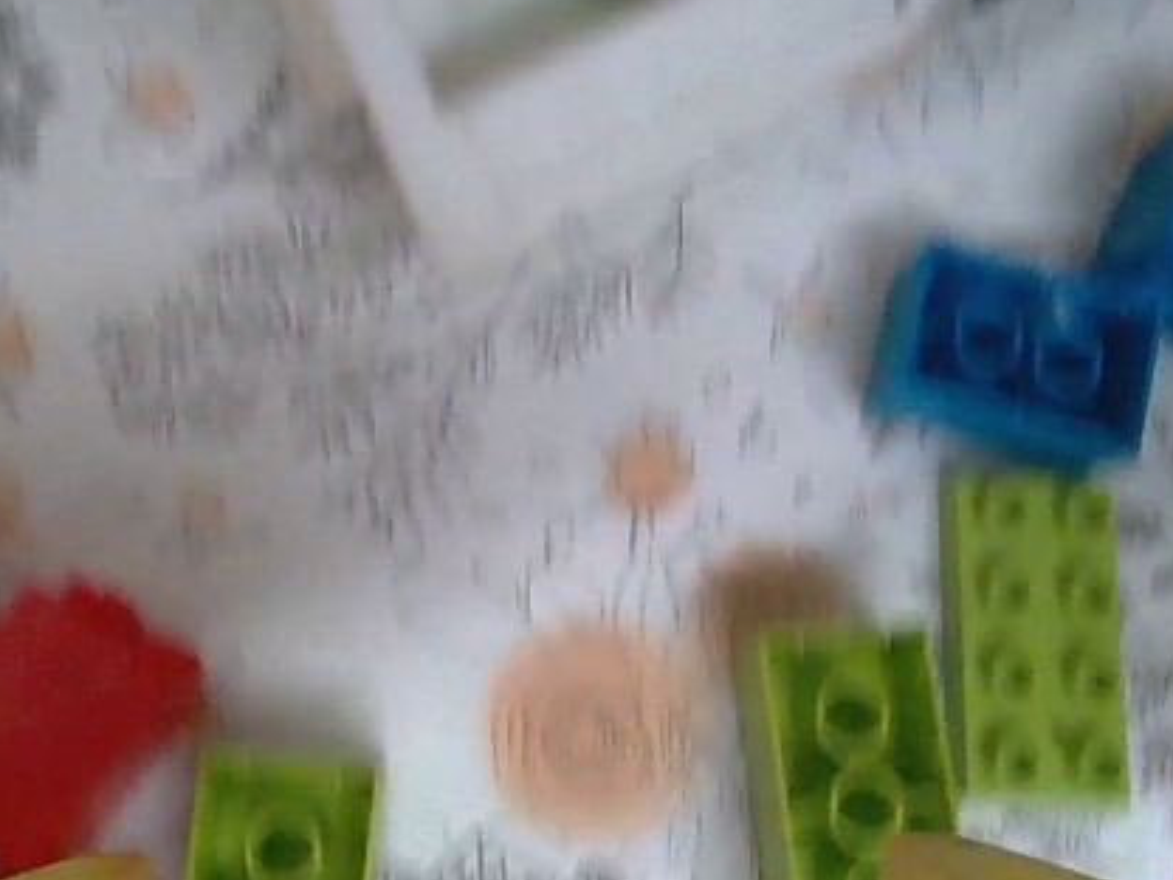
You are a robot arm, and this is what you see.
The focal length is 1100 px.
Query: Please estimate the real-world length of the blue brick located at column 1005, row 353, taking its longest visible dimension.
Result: About 0.051 m
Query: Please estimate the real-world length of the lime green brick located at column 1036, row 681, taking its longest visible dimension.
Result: About 0.062 m
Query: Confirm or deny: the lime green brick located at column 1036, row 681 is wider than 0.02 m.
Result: Yes
